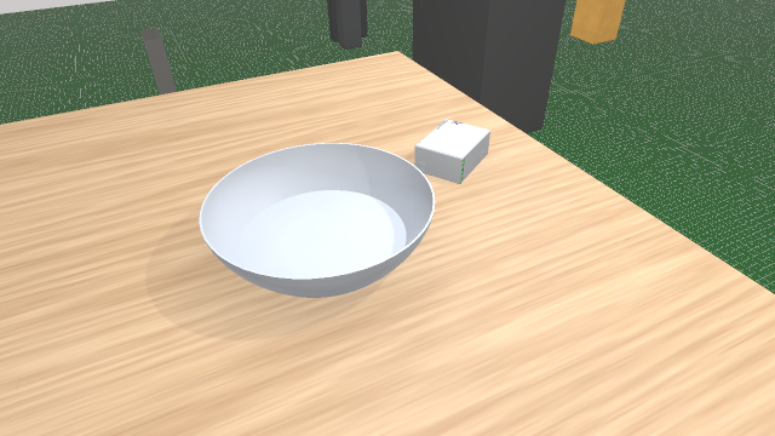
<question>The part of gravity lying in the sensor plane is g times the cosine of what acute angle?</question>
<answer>37°</answer>
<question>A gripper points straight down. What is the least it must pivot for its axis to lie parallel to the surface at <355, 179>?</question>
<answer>37°</answer>
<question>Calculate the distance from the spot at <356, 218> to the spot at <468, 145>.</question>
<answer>104 mm</answer>
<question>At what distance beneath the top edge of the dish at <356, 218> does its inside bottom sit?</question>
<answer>28 mm</answer>
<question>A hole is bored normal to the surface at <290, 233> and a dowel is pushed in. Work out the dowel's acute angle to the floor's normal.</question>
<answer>0°</answer>
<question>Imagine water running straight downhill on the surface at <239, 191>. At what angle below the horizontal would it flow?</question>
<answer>62°</answer>
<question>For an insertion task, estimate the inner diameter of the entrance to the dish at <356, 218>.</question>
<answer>132 mm</answer>
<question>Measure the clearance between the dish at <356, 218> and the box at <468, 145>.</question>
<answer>40 mm</answer>
